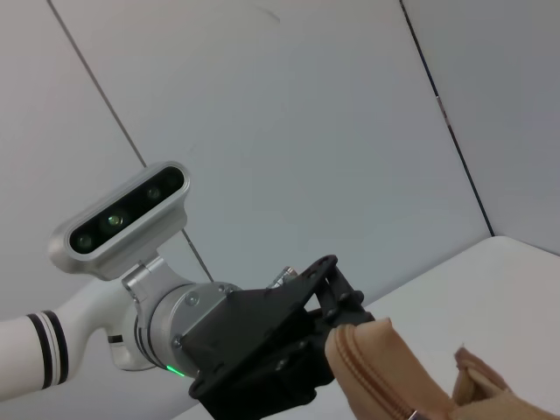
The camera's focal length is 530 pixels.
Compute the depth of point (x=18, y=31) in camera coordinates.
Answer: About 24.8 inches.
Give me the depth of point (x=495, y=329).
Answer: The camera is 23.6 inches from point (x=495, y=329).
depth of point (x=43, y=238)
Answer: Its depth is about 26.7 inches.
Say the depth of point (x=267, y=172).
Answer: Roughly 28.5 inches from the viewpoint.
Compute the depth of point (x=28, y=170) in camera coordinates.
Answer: The camera is 26.0 inches from point (x=28, y=170).
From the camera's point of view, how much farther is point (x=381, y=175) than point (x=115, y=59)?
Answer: I'd say 4.1 inches.
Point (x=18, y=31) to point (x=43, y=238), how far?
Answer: Just about 9.9 inches.
